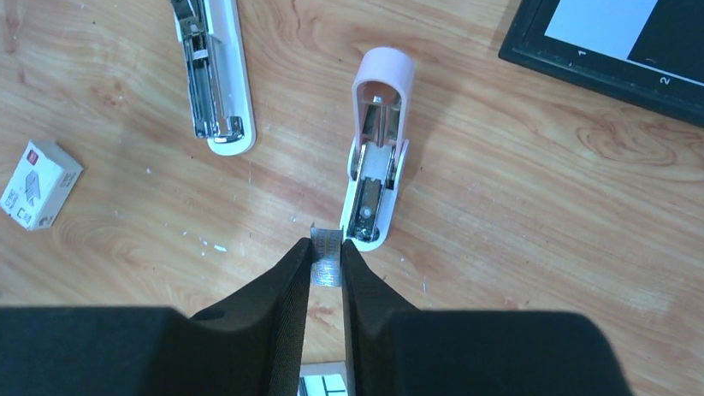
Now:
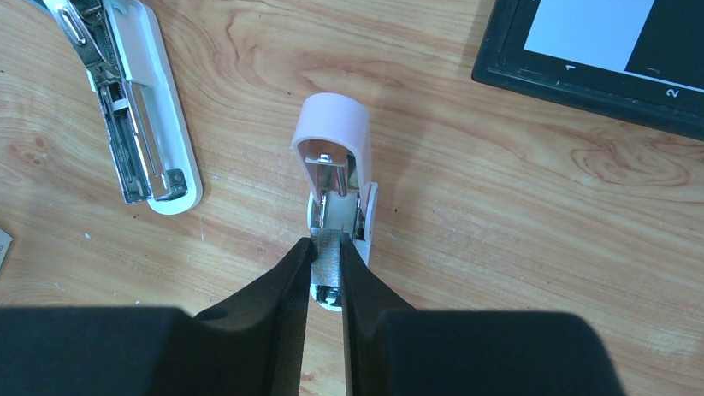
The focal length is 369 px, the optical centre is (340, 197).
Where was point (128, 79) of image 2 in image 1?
[210, 33]
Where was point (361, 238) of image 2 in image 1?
[390, 187]
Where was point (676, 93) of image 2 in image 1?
[667, 81]
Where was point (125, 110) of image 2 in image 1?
[202, 60]
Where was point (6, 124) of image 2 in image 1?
[91, 68]
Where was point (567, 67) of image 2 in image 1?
[579, 52]
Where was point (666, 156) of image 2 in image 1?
[658, 139]
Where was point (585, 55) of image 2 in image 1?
[595, 42]
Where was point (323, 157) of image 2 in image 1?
[376, 99]
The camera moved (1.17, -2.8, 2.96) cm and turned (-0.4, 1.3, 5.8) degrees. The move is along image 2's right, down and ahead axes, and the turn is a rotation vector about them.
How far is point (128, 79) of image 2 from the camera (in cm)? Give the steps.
Match in image 1: (210, 33)
Lens distortion: small
Without the rotation = (210, 33) rotated by (0.4, -1.3, -5.8) degrees = (184, 43)
Parallax in x = 184 - 128 = 56 px
Pixels from centre = 184 - 340 = -156 px
Depth = (focal length * move right - pixels from centre * move ahead) / parallax = (369 * 1.17 - (-156) * 2.96) / 56 = (431.73 - (-461.76)) / 56 = 893.49 / 56 = 16.0 cm
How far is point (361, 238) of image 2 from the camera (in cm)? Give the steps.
Match in image 1: (390, 187)
Lens distortion: small
Without the rotation = (390, 187) rotated by (0.4, -1.3, -5.8) degrees = (380, 180)
Parallax in y = 180 - 238 = -58 px
Pixels from centre = 180 - 197 = -17 px
Depth = (focal length * move down - pixels from centre * move ahead) / parallax = (369 * (-2.8) - (-17) * 2.96) / (-58) = (-1033.2 - (-50.32)) / (-58) = -982.88 / (-58) = 16.9 cm
